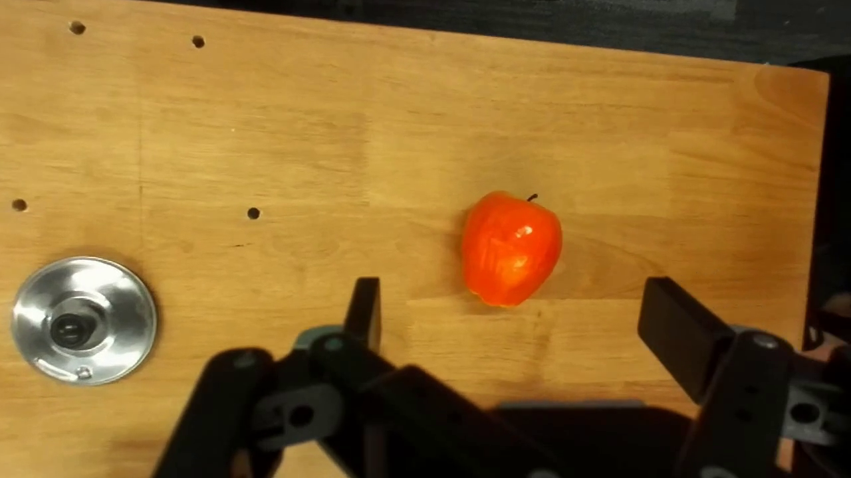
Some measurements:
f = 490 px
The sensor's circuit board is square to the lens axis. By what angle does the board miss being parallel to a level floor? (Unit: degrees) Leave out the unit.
10
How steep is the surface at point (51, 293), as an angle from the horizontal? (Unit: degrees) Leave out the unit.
20
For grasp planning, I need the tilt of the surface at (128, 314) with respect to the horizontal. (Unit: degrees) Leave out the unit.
12
